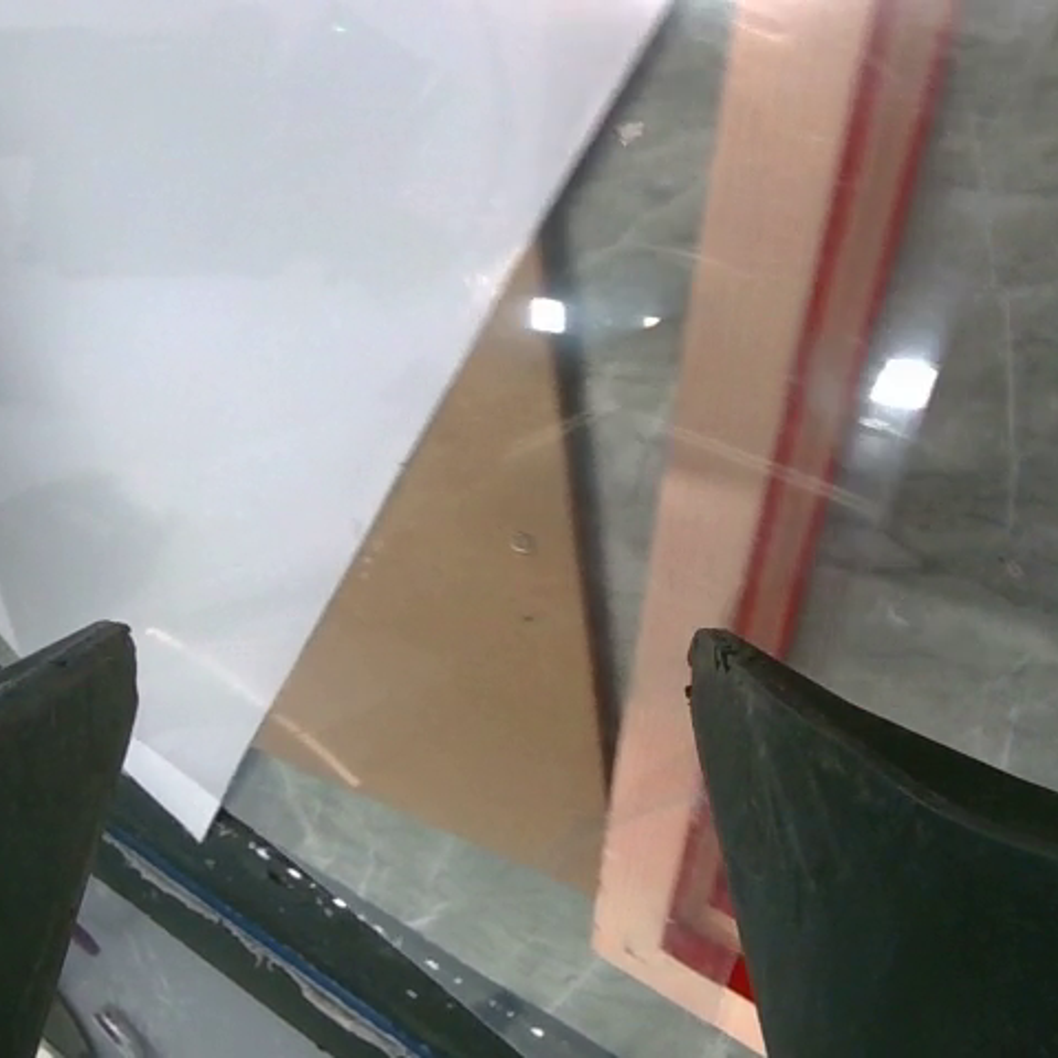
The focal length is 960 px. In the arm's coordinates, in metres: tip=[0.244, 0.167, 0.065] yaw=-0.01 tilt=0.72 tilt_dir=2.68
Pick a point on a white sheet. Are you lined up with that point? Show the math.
White sheet: at (170, 210)
Where the gripper would land, going straight down: (591, 499)
Gap right in the picture ≈ -0.113 m
Gap up in the picture ≈ 0.038 m
Picture right, in the arm's axes = (cos(yaw), sin(yaw)) = (cos(-0.01), sin(-0.01)) = (1.000, -0.010)
Picture up, in the arm's axes = (-sin(yaw), cos(yaw)) = (0.010, 1.000)
Move = gap right × picture right + gap up × picture up = -0.113 × (1.000, -0.010) + 0.038 × (0.010, 1.000) = (-0.113, 0.039) m
Goal = tip + move = (0.244, 0.167) + (-0.113, 0.039) = (0.131, 0.206) m
Distance to move = √((-0.113)² + 0.039²) = 0.120 m
Lined up (within 0.02 m)? 0.120 ≥ 0.02, so no
